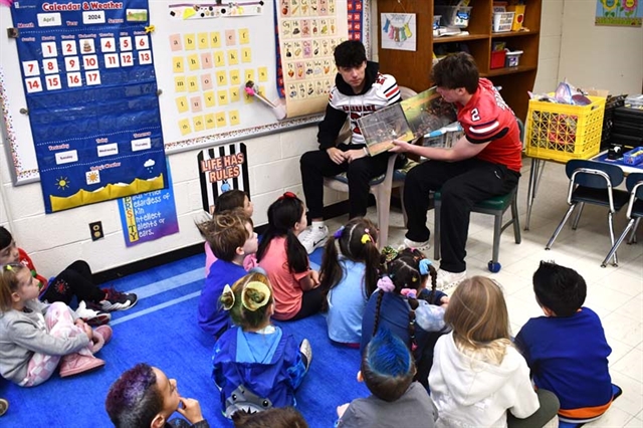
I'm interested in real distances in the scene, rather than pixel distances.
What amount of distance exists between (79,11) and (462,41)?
9.18 ft

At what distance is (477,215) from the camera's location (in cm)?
447

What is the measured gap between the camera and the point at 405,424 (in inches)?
67.4

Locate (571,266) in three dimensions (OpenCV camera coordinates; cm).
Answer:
(152, 32, 355)

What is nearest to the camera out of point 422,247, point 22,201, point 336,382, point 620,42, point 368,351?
point 368,351

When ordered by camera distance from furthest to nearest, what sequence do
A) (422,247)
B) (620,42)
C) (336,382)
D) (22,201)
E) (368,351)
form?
1. (620,42)
2. (422,247)
3. (22,201)
4. (336,382)
5. (368,351)

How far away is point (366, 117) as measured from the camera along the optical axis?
3760 mm

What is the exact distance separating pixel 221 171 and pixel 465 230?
161 cm

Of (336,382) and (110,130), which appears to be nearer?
(336,382)

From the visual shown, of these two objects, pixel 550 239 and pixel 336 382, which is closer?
pixel 336 382

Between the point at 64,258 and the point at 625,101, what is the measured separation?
3.76m

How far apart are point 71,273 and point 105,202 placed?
0.50 m

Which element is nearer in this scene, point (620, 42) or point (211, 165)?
point (211, 165)

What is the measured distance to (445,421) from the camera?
6.59 ft

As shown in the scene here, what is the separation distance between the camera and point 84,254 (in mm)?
3453

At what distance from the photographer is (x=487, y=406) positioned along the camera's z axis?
75.6 inches

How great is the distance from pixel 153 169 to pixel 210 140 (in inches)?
16.2

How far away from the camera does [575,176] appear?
355cm

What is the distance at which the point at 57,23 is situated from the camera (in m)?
3.02

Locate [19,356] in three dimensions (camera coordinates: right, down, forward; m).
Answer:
(-1.34, 0.63, 2.60)

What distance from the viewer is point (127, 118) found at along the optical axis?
3363 millimetres

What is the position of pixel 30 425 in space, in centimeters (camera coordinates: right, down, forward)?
(-121, 88, 242)

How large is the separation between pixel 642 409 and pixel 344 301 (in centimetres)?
131
